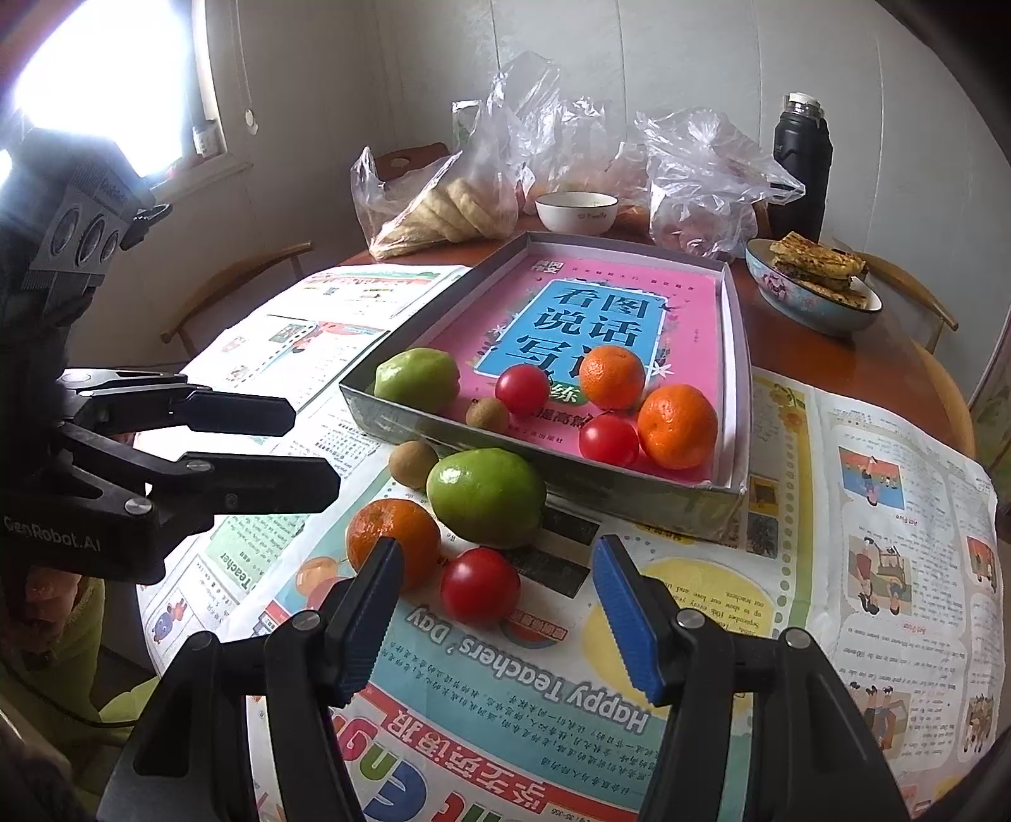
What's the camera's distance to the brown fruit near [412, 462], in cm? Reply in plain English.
In camera coordinates, the brown fruit near [412, 462] has a depth of 19.4 centimeters.

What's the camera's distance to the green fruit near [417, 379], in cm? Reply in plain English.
In camera coordinates, the green fruit near [417, 379] has a depth of 20.4 centimeters.

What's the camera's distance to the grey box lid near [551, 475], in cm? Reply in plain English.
In camera coordinates, the grey box lid near [551, 475] has a depth of 17.9 centimeters.

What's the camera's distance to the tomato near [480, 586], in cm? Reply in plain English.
In camera coordinates, the tomato near [480, 586] has a depth of 14.0 centimeters.

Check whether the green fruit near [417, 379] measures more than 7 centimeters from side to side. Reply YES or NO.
NO.

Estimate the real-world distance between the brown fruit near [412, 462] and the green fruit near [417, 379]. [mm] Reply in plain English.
The vector from the brown fruit near [412, 462] to the green fruit near [417, 379] has a length of 45 millimeters.

